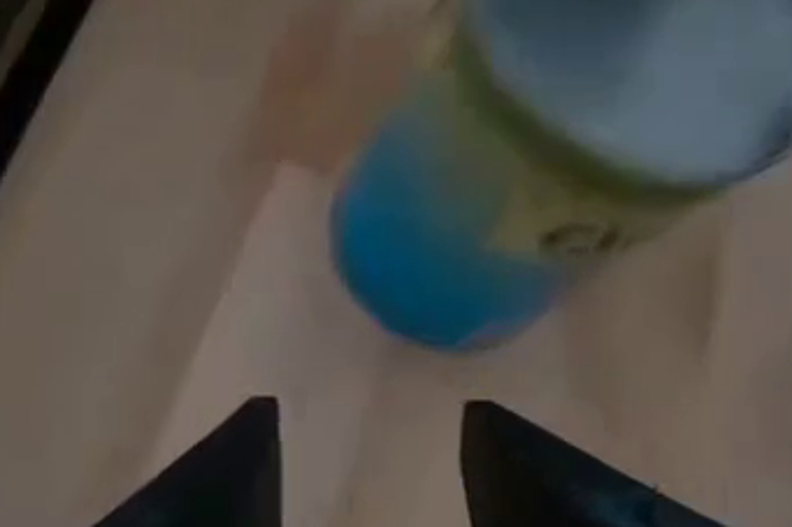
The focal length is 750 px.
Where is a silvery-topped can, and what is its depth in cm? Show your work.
Position in the image: (614, 91)
Edges: (431, 61), (715, 193)
Size in pixels = √((715 − 431)² + (193 − 61)²) = 313 px
Real size ≈ 5.3 cm
Depth = focal length × real size ÷ size in pixels = 750 × 5.3 ÷ 313 = 12.7 cm
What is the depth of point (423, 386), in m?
0.202
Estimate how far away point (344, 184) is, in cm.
20.6
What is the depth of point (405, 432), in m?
0.197
